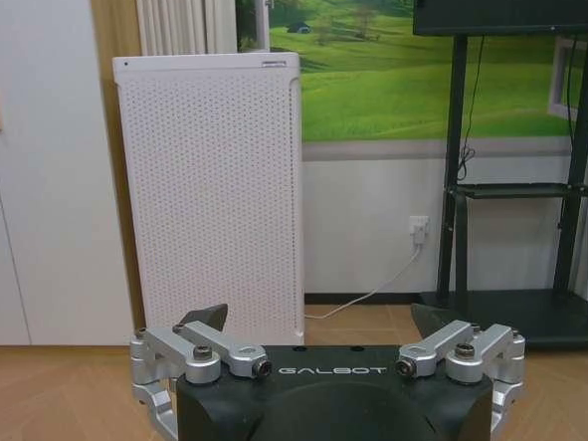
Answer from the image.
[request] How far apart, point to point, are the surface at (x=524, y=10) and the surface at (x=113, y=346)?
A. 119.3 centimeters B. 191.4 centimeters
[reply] B
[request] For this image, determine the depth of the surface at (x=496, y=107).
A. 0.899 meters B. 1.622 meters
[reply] B
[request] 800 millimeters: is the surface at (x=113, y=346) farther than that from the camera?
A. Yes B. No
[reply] A
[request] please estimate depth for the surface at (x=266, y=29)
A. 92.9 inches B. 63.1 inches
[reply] B
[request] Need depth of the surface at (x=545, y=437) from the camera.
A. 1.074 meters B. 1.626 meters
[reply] A
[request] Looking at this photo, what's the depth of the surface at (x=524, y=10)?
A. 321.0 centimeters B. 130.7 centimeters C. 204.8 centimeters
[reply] B
